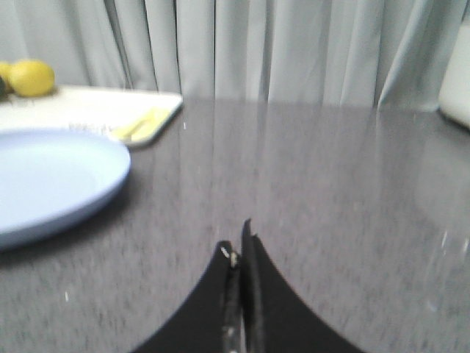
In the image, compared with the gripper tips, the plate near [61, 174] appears higher.
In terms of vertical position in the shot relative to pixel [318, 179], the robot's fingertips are further down.
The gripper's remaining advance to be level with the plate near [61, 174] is 27.1 cm.
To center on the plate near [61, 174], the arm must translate left.
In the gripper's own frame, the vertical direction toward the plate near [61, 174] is down.
